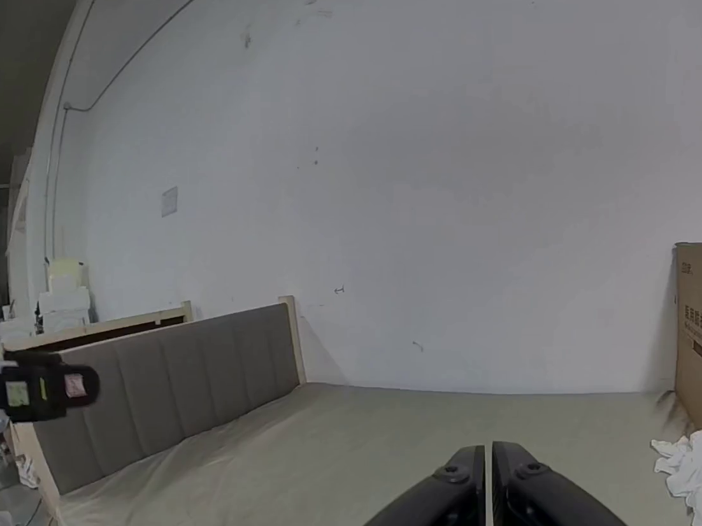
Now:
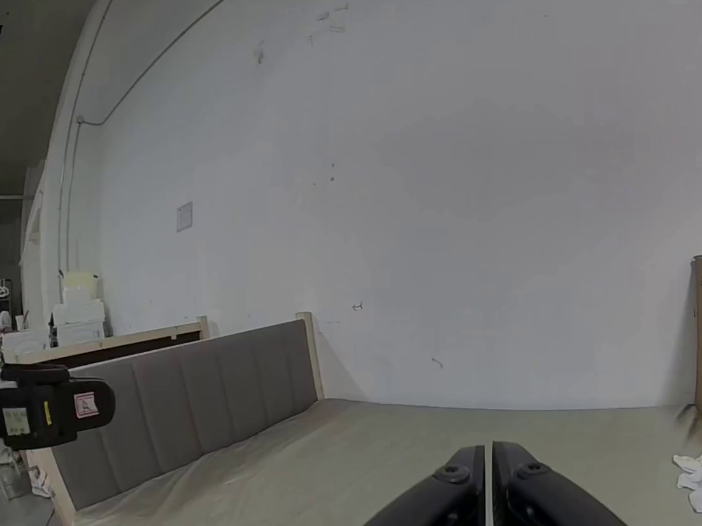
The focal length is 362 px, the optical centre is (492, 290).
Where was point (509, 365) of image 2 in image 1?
[490, 349]
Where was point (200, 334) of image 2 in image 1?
[184, 318]
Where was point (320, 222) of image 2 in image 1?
[304, 206]
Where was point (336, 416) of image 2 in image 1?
[318, 399]
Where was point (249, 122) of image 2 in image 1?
[235, 106]
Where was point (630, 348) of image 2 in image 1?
[611, 333]
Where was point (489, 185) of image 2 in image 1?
[472, 170]
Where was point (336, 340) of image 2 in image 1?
[318, 324]
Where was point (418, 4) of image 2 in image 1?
out of view
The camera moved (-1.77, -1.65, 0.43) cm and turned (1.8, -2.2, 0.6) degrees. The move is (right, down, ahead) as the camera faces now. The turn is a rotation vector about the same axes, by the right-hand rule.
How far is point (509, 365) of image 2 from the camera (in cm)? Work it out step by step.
Match in image 1: (490, 349)
Lens distortion: small
With the camera's turn undone = (490, 349) rotated by (-1.8, 2.2, -0.6) degrees = (505, 361)
Shift in x = 505 - 509 = -4 px, too small to triangulate
Depth by eye ≈ 125.6 cm
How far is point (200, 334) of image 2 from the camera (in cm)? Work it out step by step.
Match in image 1: (184, 318)
Lens distortion: too large to triangulate
Depth by eye ≈ 159.2 cm
